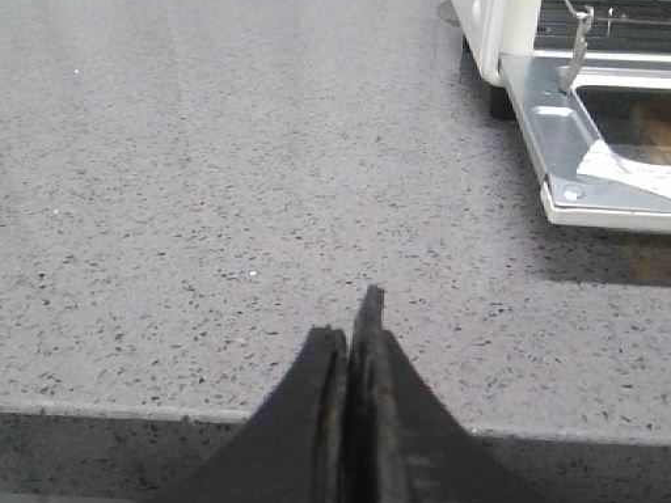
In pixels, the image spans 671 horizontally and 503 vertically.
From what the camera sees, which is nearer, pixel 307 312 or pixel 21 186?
pixel 307 312

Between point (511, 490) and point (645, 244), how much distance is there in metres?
0.227

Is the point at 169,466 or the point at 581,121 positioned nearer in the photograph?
the point at 169,466

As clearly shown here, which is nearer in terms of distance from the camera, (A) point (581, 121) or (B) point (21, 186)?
(A) point (581, 121)

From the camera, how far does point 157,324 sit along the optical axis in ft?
0.727

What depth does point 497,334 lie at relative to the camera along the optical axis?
8.54 inches

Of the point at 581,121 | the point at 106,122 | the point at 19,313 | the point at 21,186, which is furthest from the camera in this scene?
the point at 106,122

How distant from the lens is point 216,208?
0.942 ft

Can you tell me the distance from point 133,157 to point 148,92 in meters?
0.100

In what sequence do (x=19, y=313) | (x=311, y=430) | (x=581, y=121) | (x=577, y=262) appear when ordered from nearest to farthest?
(x=311, y=430)
(x=19, y=313)
(x=577, y=262)
(x=581, y=121)

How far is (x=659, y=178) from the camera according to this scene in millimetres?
236

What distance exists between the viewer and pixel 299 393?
0.094 m

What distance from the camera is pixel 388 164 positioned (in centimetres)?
32.8

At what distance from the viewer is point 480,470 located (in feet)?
0.239

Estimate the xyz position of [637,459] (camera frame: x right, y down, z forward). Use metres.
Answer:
(0.086, 0.059, 0.183)

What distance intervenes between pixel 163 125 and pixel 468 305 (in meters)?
0.219

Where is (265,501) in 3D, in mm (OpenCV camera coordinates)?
(-7, 24, 64)

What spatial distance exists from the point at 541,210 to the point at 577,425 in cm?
12.7

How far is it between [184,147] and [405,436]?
28.7 centimetres

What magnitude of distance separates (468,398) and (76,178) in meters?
0.215

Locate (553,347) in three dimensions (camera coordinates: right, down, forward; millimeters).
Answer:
(72, 32, 212)

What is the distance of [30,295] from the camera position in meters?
0.234

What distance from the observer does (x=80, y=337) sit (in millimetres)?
216
